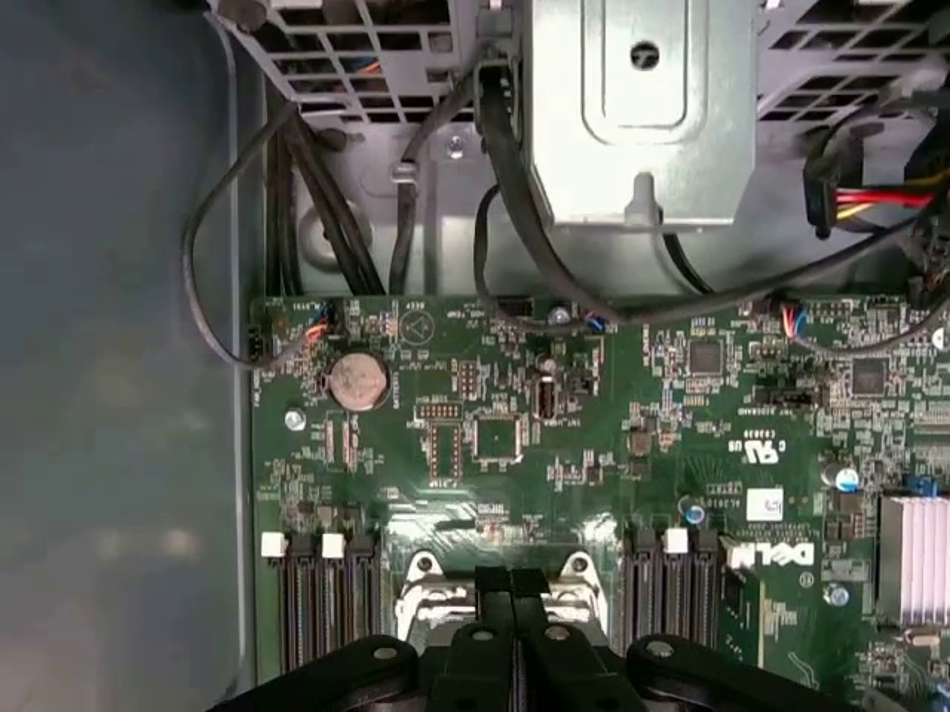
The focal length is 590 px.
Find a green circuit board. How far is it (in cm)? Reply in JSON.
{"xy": [515, 448], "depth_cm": 21.0}
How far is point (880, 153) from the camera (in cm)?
21.6
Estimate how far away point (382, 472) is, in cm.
21.1
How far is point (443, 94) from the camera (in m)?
0.19
